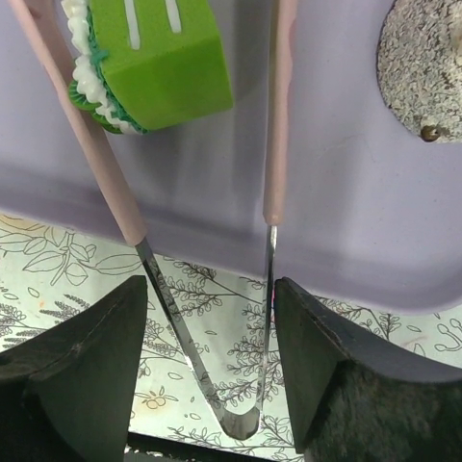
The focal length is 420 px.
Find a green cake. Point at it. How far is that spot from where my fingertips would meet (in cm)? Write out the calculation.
Where the fingertips would meet: at (209, 287), depth: about 14.9 cm
Green cake: at (152, 82), depth: about 10.2 cm
Forward = object depth - fingertip depth = 10.2 - 14.9 = -4.7 cm
Right of the fingertips: about -1.4 cm
Down from the fingertips: about -5.6 cm
Total distance = sqrt(forward^2 + right^2 + down^2) = sqrt((-4.7)^2 + (-1.4)^2 + (-5.6)^2) = 7.4 cm
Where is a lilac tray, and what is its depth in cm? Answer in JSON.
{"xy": [410, 211], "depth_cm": 15.6}
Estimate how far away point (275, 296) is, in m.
0.147
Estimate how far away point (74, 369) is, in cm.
7.5
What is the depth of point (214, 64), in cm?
10.2
